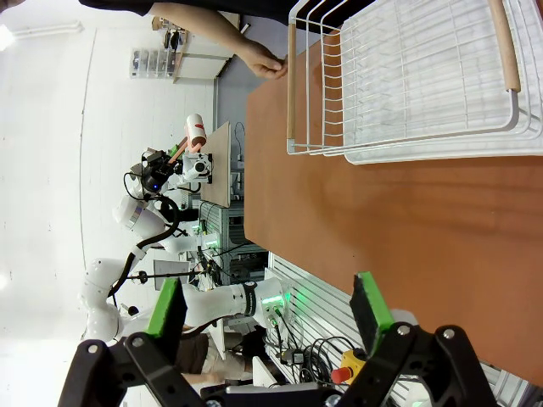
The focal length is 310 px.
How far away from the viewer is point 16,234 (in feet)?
10.005

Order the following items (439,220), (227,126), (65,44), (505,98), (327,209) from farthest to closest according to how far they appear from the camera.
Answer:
(65,44), (227,126), (327,209), (439,220), (505,98)

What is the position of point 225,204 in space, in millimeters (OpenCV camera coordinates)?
(-314, -32, 2048)

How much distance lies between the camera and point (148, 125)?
12.675 ft

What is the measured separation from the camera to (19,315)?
303.4 centimetres

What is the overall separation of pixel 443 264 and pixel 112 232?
4.069 metres

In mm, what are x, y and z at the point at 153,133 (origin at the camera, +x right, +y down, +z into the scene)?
(-1627, -1040, 3909)

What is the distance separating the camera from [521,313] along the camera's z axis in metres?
0.272

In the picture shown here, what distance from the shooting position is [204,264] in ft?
8.162

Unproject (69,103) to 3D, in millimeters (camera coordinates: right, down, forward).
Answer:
(-2689, -1418, 3297)

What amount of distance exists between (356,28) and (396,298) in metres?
0.539

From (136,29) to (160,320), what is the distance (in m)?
4.780

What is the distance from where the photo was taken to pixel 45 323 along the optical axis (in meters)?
3.236

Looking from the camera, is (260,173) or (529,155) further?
(260,173)

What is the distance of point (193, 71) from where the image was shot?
413.0 centimetres

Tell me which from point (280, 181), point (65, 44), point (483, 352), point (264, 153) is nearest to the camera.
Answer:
point (483, 352)

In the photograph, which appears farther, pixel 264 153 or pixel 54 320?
pixel 54 320

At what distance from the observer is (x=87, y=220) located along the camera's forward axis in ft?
11.596

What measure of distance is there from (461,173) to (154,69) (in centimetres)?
435.6

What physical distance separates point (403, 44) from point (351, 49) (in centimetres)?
13.7

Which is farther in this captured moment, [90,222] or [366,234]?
[90,222]

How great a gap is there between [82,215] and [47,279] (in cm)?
103.6

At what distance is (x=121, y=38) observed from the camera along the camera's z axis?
3.519m
